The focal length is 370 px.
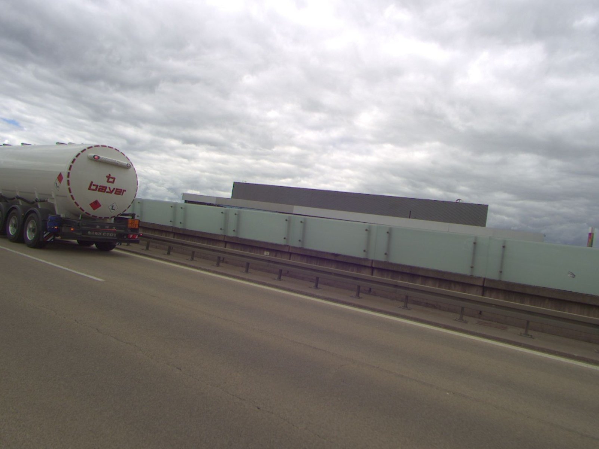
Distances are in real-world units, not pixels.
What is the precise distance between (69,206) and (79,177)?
47.8 inches

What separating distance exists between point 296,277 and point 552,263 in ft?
23.4

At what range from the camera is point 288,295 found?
9.23m

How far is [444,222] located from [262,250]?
57.1m

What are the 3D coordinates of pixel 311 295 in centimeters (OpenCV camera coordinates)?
(32, 179, 957)

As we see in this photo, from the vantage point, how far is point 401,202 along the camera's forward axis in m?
74.8

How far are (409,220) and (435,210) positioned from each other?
29.4ft

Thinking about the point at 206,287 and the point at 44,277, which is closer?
the point at 44,277

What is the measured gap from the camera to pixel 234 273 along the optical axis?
11.4 meters

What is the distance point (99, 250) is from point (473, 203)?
225 ft

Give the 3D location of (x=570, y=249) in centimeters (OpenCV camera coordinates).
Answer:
(615, 55, 815)

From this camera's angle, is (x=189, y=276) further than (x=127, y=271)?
Yes

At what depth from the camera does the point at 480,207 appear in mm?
68283

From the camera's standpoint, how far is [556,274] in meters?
8.28

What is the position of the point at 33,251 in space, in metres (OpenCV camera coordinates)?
(-7.79, 0.76, 11.10)

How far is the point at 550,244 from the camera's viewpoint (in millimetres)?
8361

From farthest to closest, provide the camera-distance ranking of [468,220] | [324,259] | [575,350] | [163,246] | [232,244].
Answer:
[468,220], [163,246], [232,244], [324,259], [575,350]

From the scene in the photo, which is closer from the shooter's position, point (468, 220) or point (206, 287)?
point (206, 287)

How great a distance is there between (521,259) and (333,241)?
5.16 meters

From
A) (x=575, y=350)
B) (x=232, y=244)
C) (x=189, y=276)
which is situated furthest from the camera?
(x=232, y=244)

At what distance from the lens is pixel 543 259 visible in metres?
8.44

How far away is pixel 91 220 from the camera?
11392 millimetres

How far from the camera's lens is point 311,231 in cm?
1202
